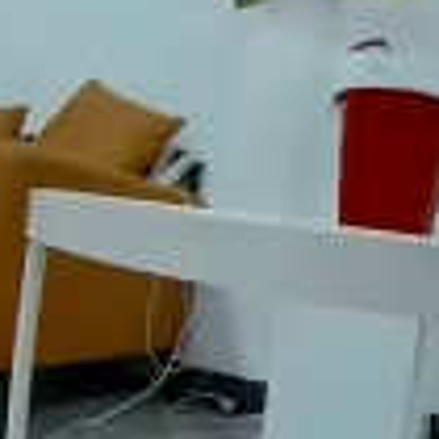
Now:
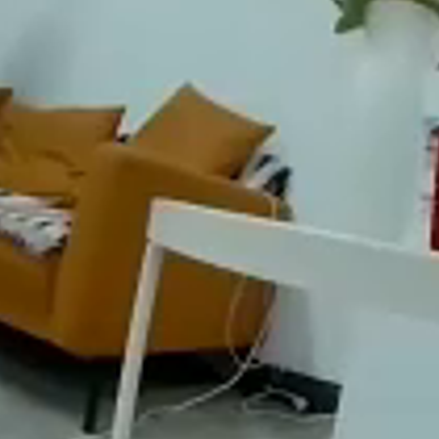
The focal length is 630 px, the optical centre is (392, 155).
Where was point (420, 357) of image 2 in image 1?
[346, 349]
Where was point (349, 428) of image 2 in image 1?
[275, 428]
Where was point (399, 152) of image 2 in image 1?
[308, 129]
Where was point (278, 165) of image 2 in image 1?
[190, 159]
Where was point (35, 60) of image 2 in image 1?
out of view
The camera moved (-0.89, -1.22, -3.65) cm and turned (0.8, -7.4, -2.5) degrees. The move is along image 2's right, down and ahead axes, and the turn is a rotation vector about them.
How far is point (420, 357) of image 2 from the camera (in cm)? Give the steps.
Same point in image 1: (346, 349)
Lens distortion: too large to triangulate
Estimated depth ≈ 119.3 cm
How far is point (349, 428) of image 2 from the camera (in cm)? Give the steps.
Same point in image 1: (275, 428)
Lens distortion: too large to triangulate
Estimated depth ≈ 120.6 cm
